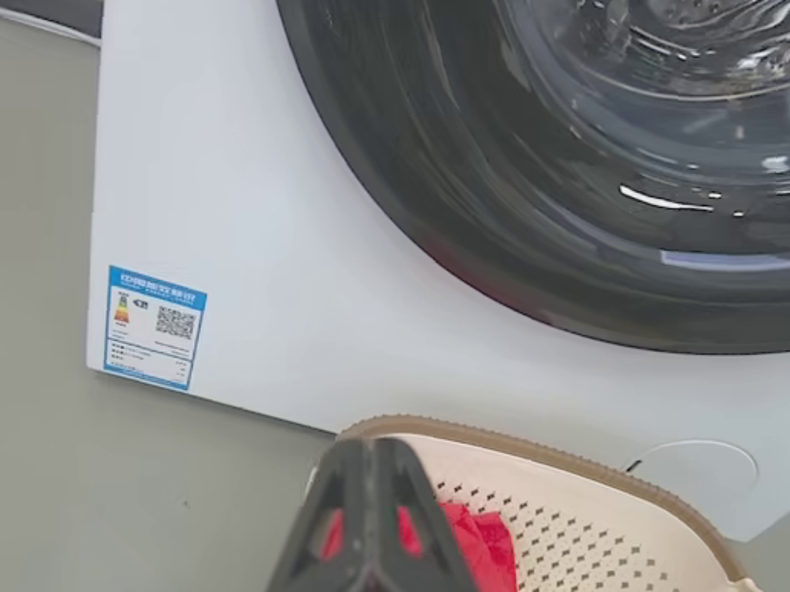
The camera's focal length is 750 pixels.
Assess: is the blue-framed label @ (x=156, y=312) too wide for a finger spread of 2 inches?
Yep.
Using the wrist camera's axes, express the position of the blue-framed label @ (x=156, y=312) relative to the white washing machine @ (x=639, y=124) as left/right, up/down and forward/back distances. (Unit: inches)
12.2 inches to the left / 4.1 inches down / 4.7 inches forward.
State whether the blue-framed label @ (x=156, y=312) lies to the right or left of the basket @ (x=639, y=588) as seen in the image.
Left.
